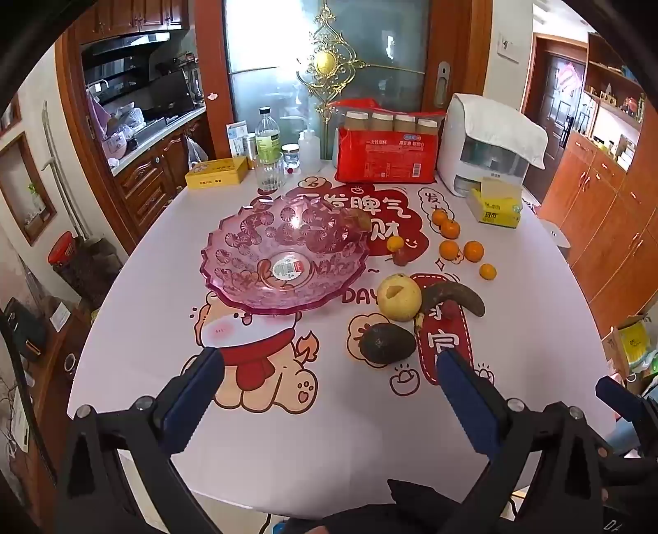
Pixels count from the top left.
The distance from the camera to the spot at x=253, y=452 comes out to twenty-six centimetres.
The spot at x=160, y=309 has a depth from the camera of thirty-nine centimetres.
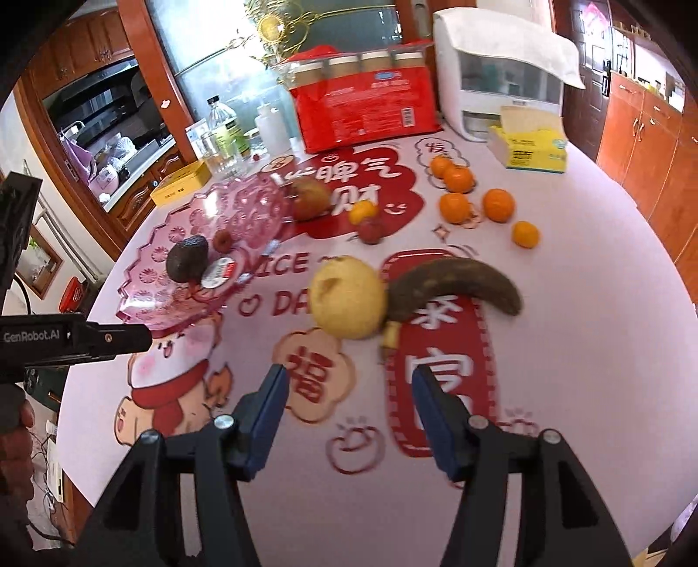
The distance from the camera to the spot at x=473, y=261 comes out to twenty-three centimetres.
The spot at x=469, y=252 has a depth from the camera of twenty-seven centimetres.
